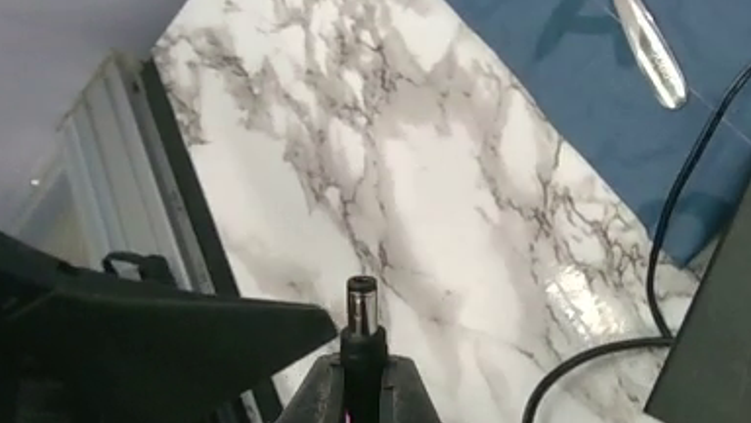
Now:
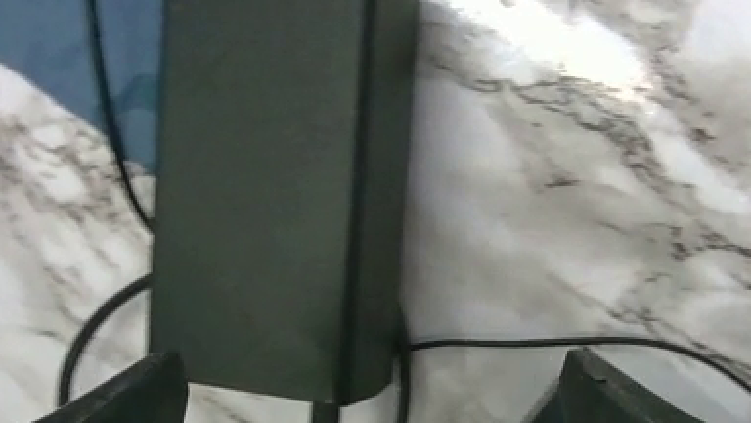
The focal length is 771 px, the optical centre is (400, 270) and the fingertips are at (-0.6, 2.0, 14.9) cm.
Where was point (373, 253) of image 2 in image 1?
out of view
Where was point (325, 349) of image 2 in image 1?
out of view
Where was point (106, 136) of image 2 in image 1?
[648, 226]
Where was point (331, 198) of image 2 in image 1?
out of view
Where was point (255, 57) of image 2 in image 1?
out of view
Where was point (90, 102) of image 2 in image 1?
[648, 198]
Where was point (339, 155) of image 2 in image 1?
out of view
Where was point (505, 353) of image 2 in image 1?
out of view
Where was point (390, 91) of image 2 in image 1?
out of view
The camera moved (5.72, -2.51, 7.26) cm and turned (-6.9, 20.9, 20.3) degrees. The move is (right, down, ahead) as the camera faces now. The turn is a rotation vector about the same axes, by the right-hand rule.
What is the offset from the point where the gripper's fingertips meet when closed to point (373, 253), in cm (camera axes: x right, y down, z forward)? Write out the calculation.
Match in image 1: out of view, so can't triangulate
Depth by eye: about 18.7 cm
Right of the camera = (x - centre x) * depth / focal length = (373 - 400) * 18.7 / 771 = -0.7 cm
Down from the camera = (y - centre y) * depth / focal length = (253 - 270) * 18.7 / 771 = -0.4 cm
Offset = (right, down, depth) - fingertips = (-0.7, -0.4, 18.7) - (-0.6, 2.0, 14.9) = (-0.1, -2.4, 3.8) cm
Is that point where the fingertips would close? no
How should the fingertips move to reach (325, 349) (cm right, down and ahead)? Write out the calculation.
Match in image 1: out of view, so can't triangulate
Depth by eye: about 18.2 cm
Right of the camera = (x - centre x) * depth / focal length = (325 - 400) * 18.2 / 771 = -1.8 cm
Down from the camera = (y - centre y) * depth / focal length = (349 - 270) * 18.2 / 771 = 1.9 cm
Offset = (right, down, depth) - fingertips = (-1.8, 1.9, 18.2) - (-0.6, 2.0, 14.9) = (-1.2, -0.1, 3.3) cm
Is that point where the fingertips would close? no
